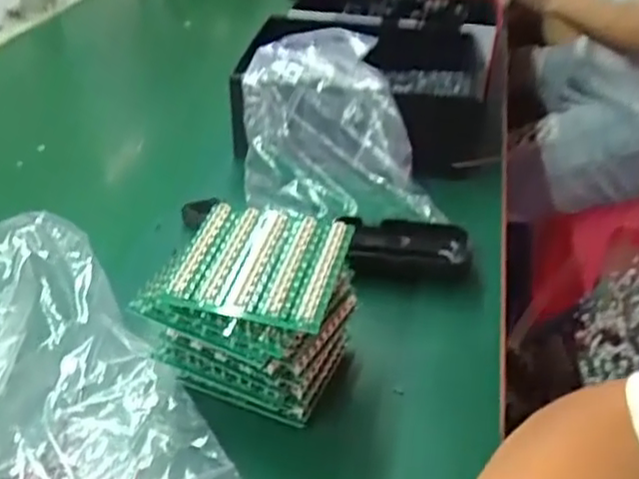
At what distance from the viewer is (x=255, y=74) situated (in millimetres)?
626

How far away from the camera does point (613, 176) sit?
1123 millimetres

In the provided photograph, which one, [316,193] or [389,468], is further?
[316,193]

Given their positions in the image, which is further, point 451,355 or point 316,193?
point 316,193

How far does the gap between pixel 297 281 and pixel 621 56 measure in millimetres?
1038

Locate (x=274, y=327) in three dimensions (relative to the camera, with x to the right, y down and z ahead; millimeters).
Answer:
(-23, 46, 345)

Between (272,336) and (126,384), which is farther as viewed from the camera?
(126,384)

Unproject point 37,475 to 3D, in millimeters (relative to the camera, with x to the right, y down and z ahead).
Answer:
(-152, 127, 360)

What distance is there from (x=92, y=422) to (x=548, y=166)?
0.904 m

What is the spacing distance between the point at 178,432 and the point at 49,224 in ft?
0.572

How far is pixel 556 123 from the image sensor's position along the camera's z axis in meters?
1.109

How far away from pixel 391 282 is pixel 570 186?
73.6 cm

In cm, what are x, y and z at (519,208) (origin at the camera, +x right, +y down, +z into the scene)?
(34.4, -5.4, 115.0)

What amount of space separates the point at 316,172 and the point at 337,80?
0.095 metres

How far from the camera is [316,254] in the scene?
376 millimetres

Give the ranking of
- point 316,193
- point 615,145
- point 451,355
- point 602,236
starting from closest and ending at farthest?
1. point 451,355
2. point 316,193
3. point 615,145
4. point 602,236

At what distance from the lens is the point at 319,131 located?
588 millimetres

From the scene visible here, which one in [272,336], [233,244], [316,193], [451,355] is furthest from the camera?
[316,193]

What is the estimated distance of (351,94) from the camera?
0.602 metres

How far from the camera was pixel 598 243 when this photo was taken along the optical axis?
4.075ft

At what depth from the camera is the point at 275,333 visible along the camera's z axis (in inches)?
13.63

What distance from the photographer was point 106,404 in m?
0.406

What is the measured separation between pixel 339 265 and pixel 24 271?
0.198m
